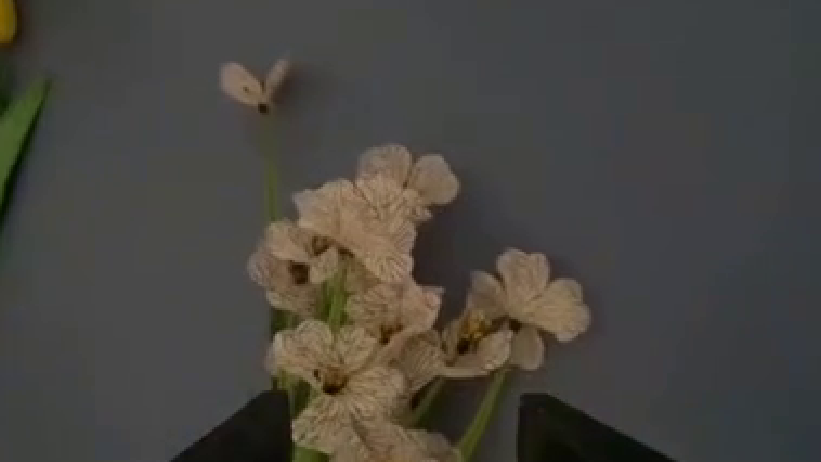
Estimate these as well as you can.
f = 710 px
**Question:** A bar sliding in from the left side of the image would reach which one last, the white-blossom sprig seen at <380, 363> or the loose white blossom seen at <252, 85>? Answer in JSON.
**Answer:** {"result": "the white-blossom sprig"}

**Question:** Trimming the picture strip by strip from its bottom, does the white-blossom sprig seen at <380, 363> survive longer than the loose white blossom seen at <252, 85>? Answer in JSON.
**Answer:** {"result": "no"}

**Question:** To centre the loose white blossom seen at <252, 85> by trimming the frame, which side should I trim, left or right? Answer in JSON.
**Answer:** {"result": "right"}

